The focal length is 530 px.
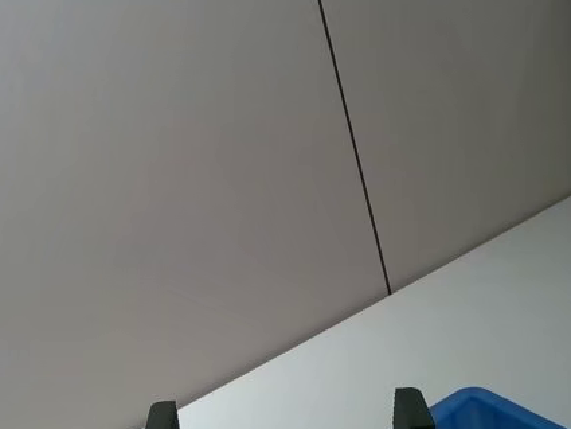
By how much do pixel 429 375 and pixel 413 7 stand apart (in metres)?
0.406

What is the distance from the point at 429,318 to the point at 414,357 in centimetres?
7.5

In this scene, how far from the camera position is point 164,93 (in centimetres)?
49.8

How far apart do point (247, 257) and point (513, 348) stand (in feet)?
0.886

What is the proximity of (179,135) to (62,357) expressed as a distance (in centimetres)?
23.2

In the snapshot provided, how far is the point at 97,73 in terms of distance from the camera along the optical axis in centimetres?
46.7

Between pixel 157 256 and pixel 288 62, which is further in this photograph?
pixel 288 62

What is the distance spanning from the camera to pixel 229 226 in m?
0.537

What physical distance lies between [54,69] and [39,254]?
161 millimetres

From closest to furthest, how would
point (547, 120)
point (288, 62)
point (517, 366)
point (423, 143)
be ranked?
point (517, 366) → point (288, 62) → point (423, 143) → point (547, 120)

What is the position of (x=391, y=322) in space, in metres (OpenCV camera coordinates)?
(0.118, 0.120, 0.592)

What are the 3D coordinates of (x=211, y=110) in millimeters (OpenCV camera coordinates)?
(-73, -101, 521)

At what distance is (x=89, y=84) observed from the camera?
0.465 meters

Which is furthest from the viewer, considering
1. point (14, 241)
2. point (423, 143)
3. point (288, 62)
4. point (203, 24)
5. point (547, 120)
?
point (547, 120)

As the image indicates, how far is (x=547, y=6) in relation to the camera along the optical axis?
714 millimetres

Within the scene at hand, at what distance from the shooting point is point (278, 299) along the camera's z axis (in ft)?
1.891

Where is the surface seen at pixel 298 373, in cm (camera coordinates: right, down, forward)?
(1.4, 16.3, 53.8)

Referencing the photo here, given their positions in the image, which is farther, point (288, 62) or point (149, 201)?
point (288, 62)

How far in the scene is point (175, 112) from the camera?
504mm

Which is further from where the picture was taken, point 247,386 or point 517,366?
point 247,386

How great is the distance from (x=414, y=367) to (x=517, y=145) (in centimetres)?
37.8

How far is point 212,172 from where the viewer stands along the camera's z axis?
1.725 feet

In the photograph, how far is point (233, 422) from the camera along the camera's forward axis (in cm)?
48.6
